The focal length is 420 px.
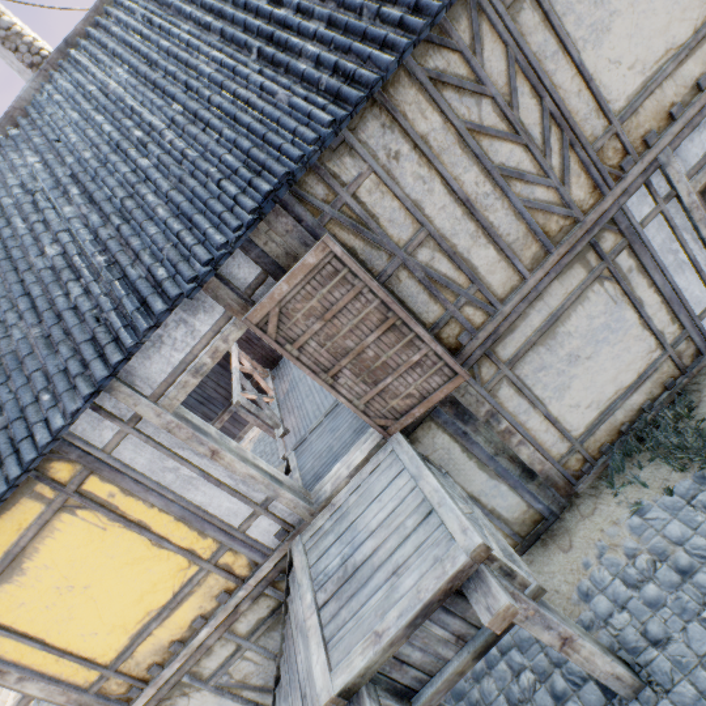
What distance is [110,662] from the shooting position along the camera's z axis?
5059mm

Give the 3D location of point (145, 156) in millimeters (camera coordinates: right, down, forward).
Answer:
(-2086, -1986, 4023)

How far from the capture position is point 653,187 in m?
4.97

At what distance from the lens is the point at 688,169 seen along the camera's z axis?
5063 mm

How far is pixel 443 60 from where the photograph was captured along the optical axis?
3.92 metres

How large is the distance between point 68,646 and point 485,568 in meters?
4.83

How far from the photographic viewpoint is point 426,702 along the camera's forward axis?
12.4ft

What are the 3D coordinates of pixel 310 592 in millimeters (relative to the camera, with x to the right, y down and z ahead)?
(-433, 2395, 4315)

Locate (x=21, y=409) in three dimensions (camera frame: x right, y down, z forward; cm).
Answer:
(-301, 51, 370)

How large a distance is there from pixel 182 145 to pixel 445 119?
2578mm

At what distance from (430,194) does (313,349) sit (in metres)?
2.02

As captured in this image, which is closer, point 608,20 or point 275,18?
point 275,18

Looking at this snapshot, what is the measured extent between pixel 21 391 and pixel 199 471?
1.84 meters

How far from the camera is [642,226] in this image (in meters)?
5.11

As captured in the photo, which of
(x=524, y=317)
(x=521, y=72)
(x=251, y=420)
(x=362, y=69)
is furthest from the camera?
(x=251, y=420)

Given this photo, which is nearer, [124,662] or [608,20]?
[608,20]

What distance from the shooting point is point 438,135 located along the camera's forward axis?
13.6 feet

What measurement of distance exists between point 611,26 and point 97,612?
27.7ft

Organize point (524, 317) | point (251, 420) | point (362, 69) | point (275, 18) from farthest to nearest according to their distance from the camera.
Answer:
1. point (251, 420)
2. point (524, 317)
3. point (275, 18)
4. point (362, 69)

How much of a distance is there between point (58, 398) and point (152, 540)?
2.07 metres

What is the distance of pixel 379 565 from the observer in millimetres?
3957

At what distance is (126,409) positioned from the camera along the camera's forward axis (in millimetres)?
4156

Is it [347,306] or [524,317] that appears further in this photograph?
[524,317]
